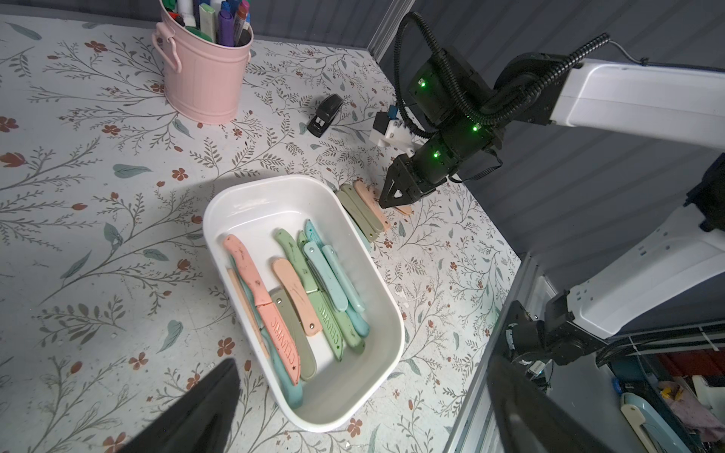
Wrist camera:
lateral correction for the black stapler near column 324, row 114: Left.
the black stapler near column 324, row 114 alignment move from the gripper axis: 7 centimetres left, 5 centimetres up.
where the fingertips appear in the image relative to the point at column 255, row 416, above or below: Above.
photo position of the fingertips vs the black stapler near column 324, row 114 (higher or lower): Lower.
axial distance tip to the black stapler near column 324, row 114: 43 centimetres.
